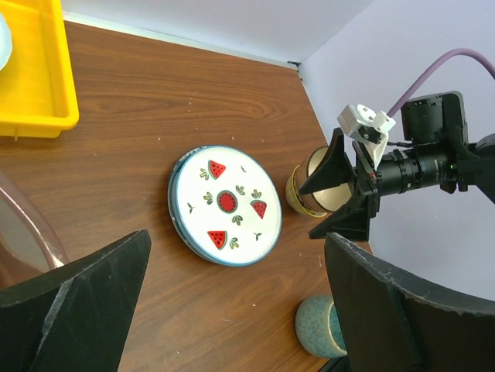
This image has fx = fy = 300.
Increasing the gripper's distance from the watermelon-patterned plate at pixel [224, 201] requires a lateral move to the right.
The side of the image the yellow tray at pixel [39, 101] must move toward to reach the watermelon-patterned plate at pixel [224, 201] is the right.
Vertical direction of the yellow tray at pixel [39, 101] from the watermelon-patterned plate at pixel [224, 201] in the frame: up
